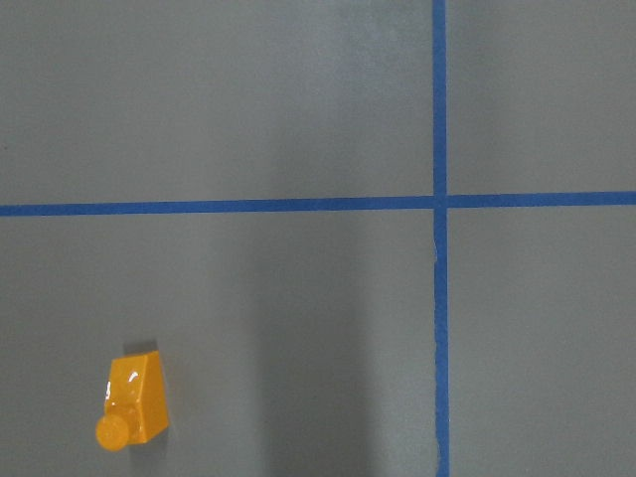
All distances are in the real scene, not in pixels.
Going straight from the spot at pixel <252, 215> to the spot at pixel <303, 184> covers 49 millimeters.
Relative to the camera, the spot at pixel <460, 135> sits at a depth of 354 millimeters.
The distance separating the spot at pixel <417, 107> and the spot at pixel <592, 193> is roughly 144 millimeters.
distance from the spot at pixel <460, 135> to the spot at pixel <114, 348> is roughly 334 millimeters
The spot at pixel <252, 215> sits 376 millimeters from the camera.
